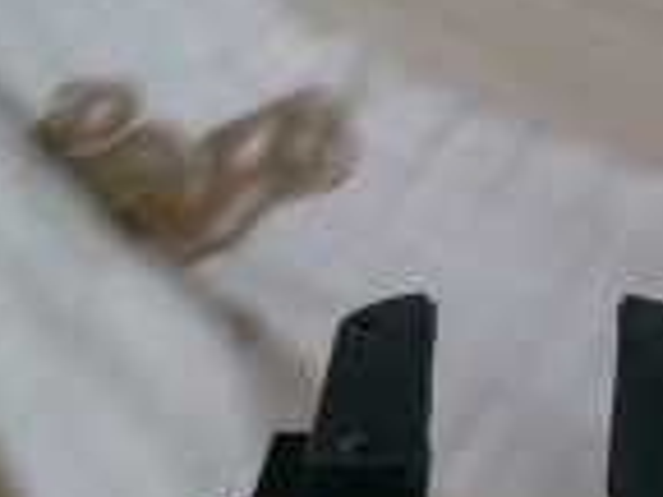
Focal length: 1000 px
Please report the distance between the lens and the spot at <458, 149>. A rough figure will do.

around 20 cm

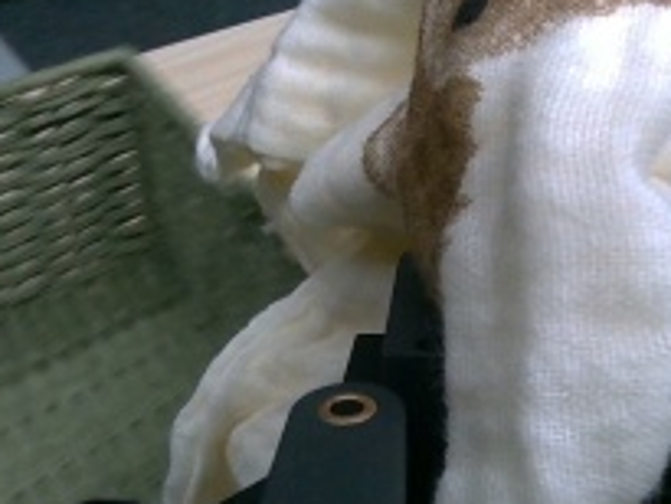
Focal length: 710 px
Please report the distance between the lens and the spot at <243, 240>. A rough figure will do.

around 27 cm

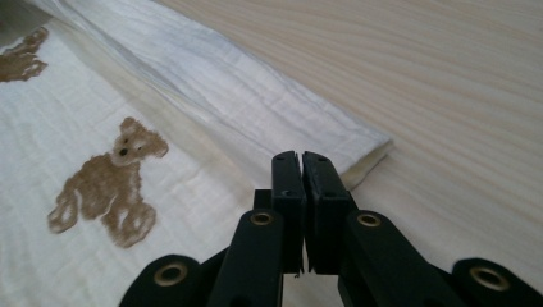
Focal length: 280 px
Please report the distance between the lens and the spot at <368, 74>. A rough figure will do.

around 18 cm

